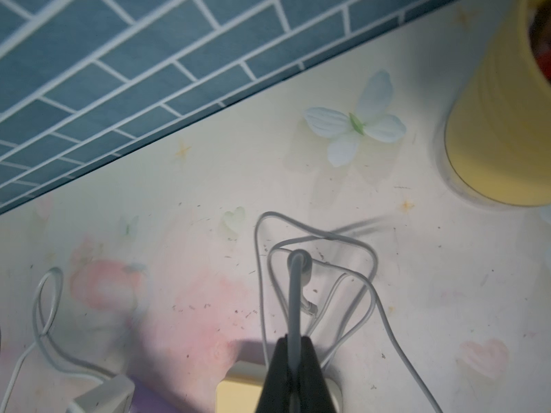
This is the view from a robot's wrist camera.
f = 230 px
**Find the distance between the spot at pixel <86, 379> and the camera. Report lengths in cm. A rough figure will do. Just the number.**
39

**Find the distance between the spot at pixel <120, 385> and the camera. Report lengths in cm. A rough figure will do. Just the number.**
30

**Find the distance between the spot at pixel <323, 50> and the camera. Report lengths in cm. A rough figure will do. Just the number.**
29

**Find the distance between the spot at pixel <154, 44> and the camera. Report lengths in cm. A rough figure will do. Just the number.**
26

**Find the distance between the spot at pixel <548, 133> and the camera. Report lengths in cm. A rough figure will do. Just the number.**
11

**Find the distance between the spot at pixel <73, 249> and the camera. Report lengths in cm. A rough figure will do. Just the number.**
45

